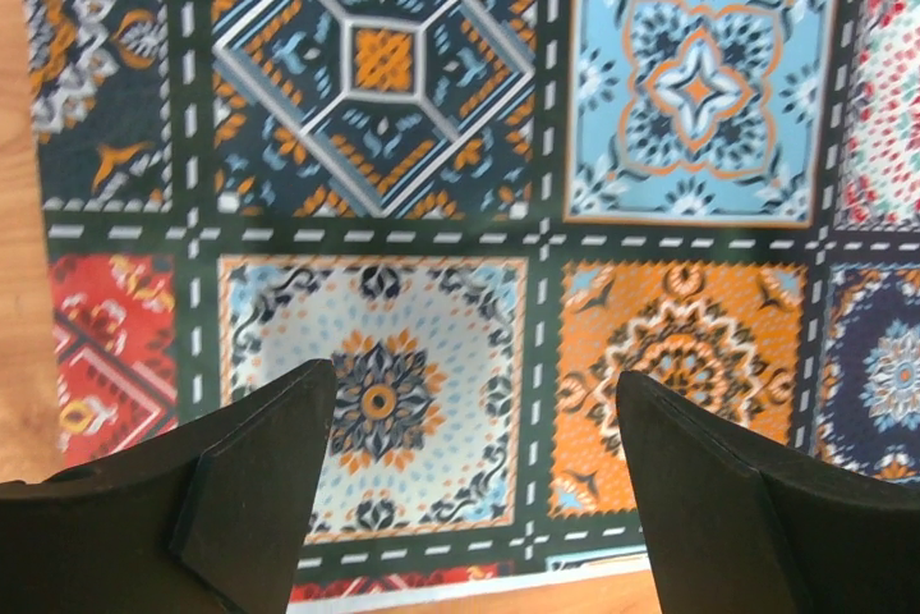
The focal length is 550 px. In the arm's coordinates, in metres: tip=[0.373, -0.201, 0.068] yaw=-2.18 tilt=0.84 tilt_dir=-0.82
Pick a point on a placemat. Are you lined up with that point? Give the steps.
Placemat: pixel (691, 115)
Spot straight below the gripper: (442, 355)
Gap right in the image: about 0.095 m
Gap up in the image: about 0.092 m
Image right, in the arm's axes = (cos(yaw), sin(yaw)) = (cos(-2.18), sin(-2.18)) = (-0.572, -0.820)
Image up, in the arm's axes = (-sin(yaw), cos(yaw)) = (0.820, -0.572)
Move = gap right * image right + gap up * image up = 0.095 * (-0.572, -0.820) + 0.092 * (0.820, -0.572) = (0.021, -0.131) m
Goal = tip + move = (0.373, -0.201) + (0.021, -0.131) = (0.394, -0.332) m
Distance to move = sqrt(0.021^2 + (-0.131)^2) = 0.133 m
Lined up (within 0.02 m)? 0.133 >= 0.02, so no
